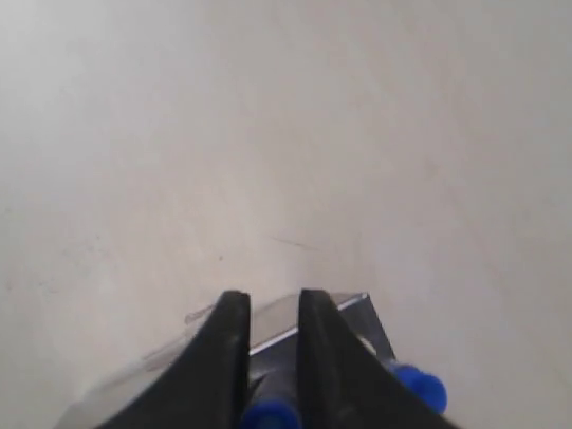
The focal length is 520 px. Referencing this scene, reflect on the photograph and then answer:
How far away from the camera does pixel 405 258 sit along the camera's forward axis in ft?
0.859

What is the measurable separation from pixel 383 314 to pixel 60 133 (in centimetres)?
17.4

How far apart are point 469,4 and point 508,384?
0.666ft

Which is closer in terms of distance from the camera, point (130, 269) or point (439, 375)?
point (130, 269)

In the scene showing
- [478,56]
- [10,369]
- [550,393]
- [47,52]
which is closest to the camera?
[10,369]

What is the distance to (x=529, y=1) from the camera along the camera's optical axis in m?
0.301

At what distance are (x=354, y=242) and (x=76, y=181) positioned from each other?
0.439 feet

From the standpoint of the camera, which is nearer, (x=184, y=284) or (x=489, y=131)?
(x=184, y=284)

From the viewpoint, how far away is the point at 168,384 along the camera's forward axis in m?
0.079

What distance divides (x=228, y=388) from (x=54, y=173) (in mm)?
188

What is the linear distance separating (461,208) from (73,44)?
0.684ft

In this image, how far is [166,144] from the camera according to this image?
24.6 cm

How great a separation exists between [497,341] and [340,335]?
0.649ft

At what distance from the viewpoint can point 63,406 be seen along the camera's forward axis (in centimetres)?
22.1

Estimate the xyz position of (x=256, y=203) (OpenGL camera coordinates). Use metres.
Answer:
(-0.014, 0.005, -0.250)

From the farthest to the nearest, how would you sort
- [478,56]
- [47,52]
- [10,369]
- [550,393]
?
[478,56] > [550,393] > [47,52] > [10,369]

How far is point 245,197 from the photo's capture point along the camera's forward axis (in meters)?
0.250

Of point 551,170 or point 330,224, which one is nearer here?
point 330,224

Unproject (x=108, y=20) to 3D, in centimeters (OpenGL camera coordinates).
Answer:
(-8.6, 9.4, -24.9)

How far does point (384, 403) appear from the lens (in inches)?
2.97

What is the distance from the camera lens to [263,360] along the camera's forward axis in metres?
0.156

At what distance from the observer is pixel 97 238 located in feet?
0.766

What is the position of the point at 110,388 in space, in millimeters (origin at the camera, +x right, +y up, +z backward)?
(-74, -73, -223)
